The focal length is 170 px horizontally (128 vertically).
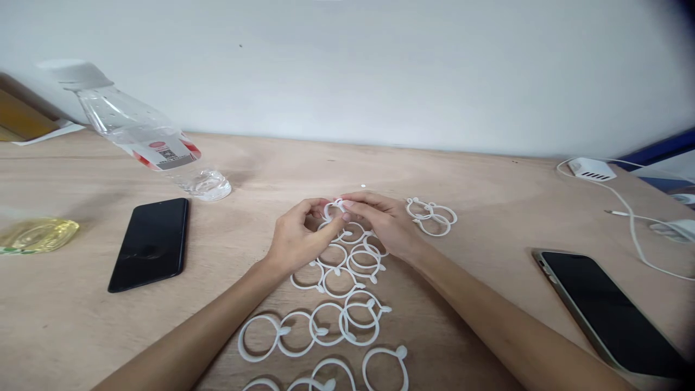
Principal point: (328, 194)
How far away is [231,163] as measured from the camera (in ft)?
1.239

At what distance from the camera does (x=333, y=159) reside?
1.276ft

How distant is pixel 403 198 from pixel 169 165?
0.365m

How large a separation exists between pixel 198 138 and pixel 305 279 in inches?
20.30

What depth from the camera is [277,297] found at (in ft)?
0.677

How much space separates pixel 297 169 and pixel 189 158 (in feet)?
0.613

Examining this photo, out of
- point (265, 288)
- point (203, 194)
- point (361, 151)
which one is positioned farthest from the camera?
point (361, 151)

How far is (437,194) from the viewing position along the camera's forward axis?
0.333 meters

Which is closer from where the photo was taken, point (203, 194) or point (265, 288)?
point (265, 288)

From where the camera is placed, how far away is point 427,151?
0.423 meters

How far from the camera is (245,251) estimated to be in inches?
9.64

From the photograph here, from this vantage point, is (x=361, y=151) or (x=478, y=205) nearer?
(x=478, y=205)

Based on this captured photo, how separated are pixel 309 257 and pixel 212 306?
107mm

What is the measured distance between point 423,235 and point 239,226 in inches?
11.65

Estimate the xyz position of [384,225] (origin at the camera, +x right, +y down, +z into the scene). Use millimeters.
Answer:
(61, 45, 183)

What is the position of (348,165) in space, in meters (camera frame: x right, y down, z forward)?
(0.045, -0.085, 0.379)

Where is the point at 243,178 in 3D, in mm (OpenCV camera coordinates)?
(-177, -43, 347)

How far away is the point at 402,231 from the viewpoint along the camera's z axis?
0.182 m

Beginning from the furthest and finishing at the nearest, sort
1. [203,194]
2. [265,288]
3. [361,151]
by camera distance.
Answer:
[361,151] > [203,194] > [265,288]

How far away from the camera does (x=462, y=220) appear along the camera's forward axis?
11.63 inches

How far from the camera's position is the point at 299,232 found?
0.199 metres

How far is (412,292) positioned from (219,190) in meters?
0.363
